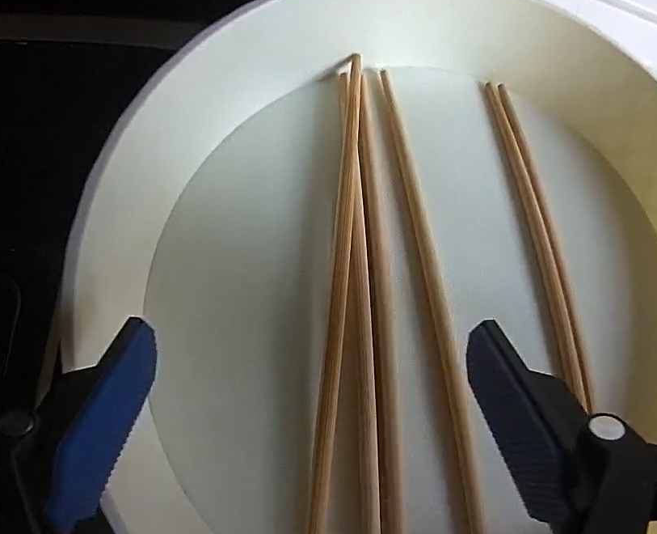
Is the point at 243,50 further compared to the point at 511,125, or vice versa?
the point at 511,125

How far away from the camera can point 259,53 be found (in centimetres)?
18.8

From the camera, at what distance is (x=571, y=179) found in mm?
234

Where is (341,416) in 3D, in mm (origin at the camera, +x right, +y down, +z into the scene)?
(5, 55, 178)

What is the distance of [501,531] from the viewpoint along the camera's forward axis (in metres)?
0.175

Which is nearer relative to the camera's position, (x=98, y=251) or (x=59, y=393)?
(x=59, y=393)

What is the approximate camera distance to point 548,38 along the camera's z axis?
0.211m

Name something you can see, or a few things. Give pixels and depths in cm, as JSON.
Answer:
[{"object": "round white plate", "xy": [119, 221], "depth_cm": 15.4}]

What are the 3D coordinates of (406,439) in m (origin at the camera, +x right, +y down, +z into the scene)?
(0.030, 0.067, 0.182)

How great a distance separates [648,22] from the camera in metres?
0.285

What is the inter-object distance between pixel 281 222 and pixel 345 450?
3.70 inches

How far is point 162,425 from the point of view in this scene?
0.169m

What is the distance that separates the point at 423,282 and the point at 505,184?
6.8 cm

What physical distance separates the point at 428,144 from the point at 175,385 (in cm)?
15.4

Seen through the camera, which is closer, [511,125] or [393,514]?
[393,514]

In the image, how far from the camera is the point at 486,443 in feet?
0.611

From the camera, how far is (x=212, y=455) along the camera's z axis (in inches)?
6.67

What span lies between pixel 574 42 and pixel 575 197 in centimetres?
7.9
